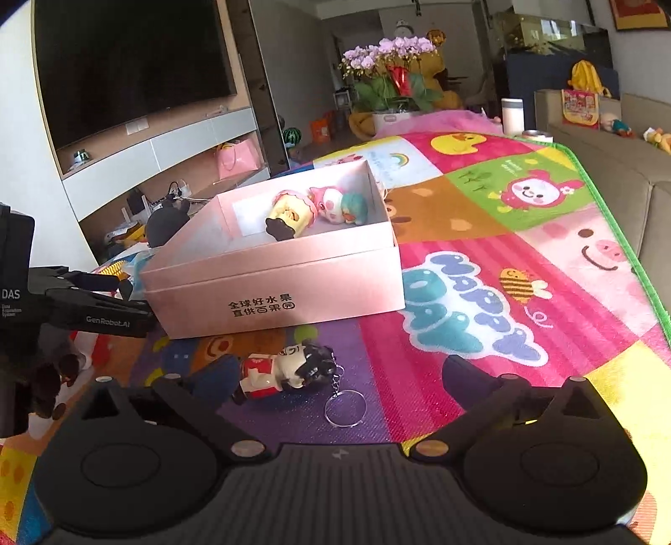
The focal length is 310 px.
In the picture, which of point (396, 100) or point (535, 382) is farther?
point (396, 100)

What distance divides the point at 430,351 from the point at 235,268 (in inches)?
5.41

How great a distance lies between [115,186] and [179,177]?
0.795 meters

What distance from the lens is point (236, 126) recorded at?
199.4cm

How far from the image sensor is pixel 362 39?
4478 millimetres

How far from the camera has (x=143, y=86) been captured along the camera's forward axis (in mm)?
1248

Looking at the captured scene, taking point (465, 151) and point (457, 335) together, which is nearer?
point (457, 335)

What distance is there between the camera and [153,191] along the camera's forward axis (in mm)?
1662

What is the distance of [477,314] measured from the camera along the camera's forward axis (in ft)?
0.677

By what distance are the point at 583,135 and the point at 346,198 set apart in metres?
1.555

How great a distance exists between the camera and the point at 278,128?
2.570 meters

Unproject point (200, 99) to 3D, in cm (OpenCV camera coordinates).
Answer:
(-95.4, -124.5, 170.4)

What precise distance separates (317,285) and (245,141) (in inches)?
89.51

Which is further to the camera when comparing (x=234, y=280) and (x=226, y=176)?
(x=226, y=176)

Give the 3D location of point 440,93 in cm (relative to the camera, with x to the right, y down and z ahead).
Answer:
(41.2, -78.3, 107.8)

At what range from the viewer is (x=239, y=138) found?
212.1 centimetres

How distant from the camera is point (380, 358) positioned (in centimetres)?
18.9

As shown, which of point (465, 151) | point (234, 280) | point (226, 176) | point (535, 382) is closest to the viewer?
point (535, 382)

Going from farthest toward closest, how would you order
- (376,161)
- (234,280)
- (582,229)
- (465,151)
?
(376,161), (465,151), (582,229), (234,280)

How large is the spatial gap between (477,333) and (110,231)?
5.541 ft

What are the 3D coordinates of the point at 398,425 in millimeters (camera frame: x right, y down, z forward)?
(30, 74, 147)

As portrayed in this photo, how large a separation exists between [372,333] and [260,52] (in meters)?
2.948

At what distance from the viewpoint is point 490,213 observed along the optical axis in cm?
35.4
